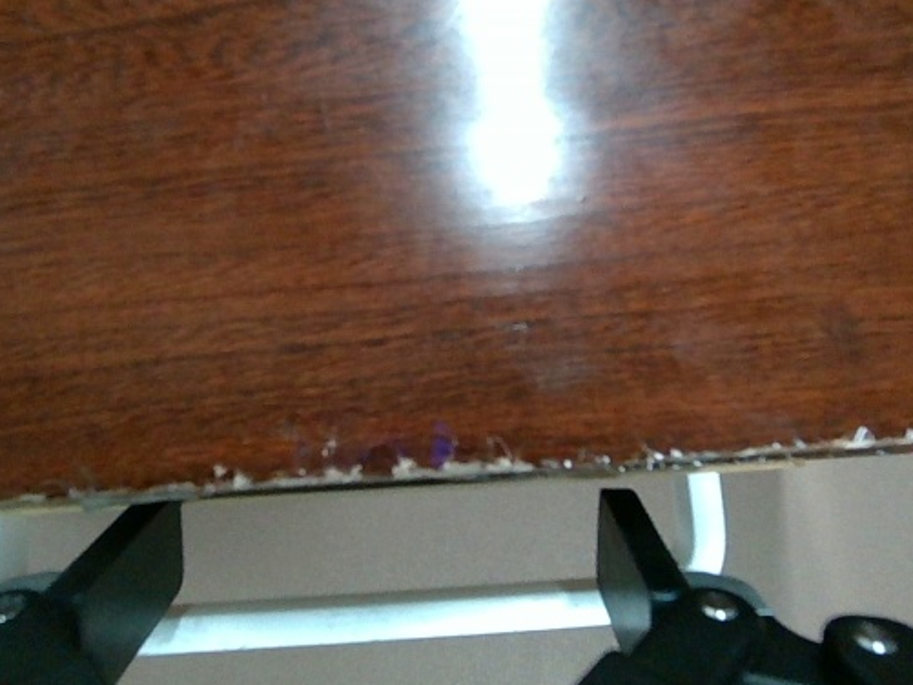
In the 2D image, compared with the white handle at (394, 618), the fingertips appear higher.
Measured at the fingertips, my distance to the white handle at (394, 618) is 20 mm.
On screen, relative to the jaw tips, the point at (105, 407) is higher.
